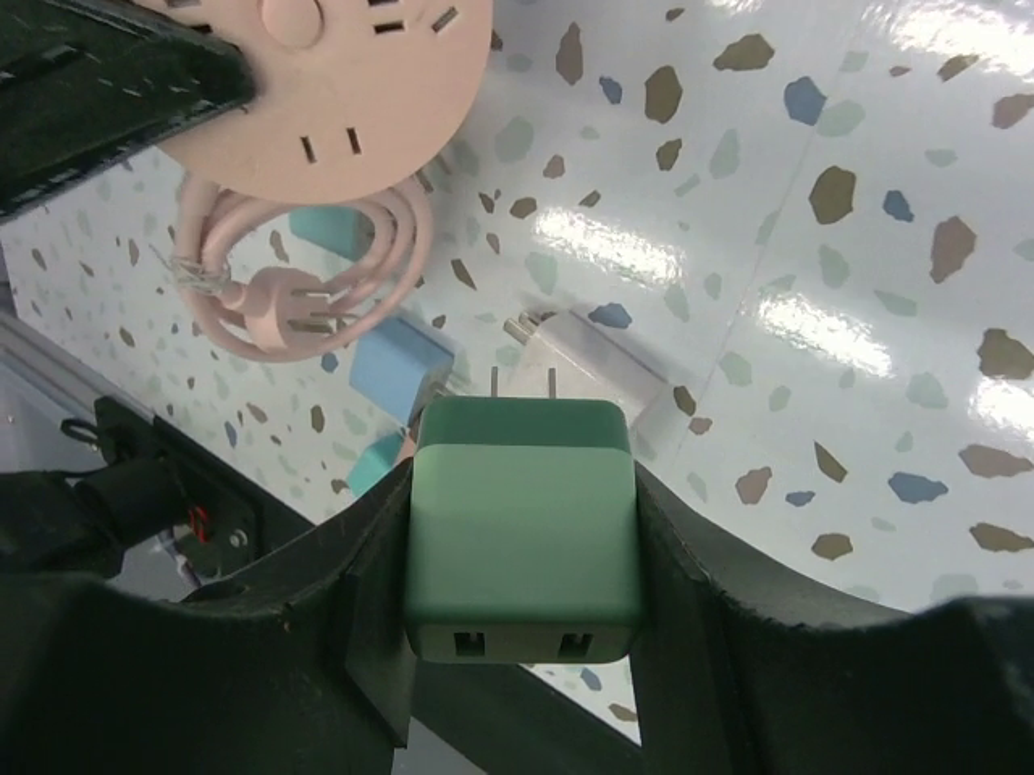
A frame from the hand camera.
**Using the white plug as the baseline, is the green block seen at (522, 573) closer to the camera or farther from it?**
Closer.

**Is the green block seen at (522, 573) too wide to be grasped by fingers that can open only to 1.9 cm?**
Yes.

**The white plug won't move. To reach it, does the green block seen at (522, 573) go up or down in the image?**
Up.

